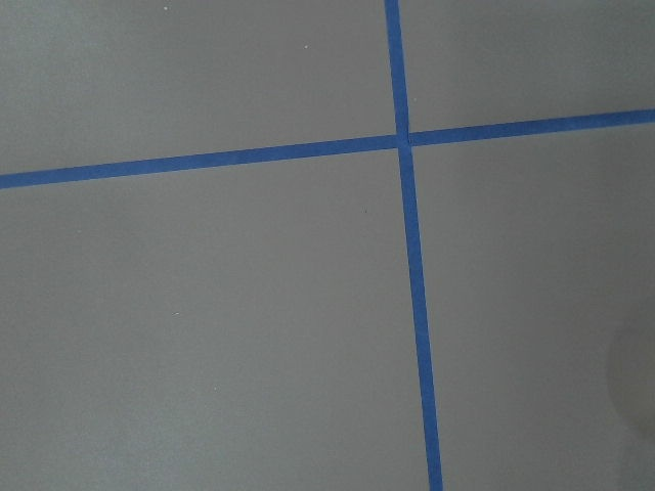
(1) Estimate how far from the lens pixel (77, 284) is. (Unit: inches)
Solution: 14.1 inches
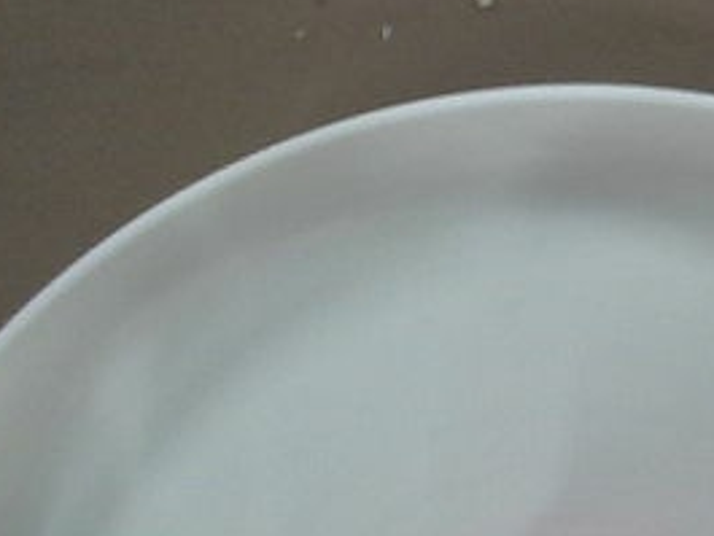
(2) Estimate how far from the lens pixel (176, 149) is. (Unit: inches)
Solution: 6.7 inches
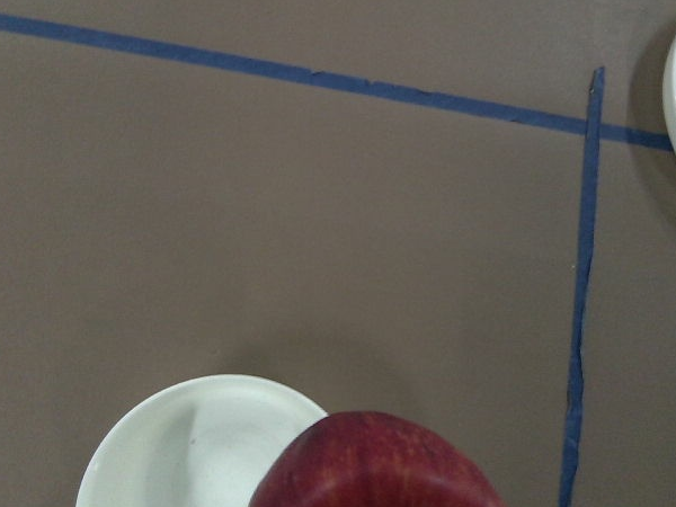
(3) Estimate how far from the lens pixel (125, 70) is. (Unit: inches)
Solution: 11.3 inches
